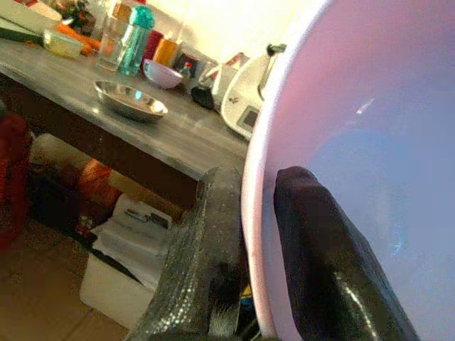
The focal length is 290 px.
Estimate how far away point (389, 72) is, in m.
0.108
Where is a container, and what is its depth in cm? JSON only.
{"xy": [62, 45], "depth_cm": 73.3}
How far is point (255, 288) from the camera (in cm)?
6.4
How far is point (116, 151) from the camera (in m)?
0.501
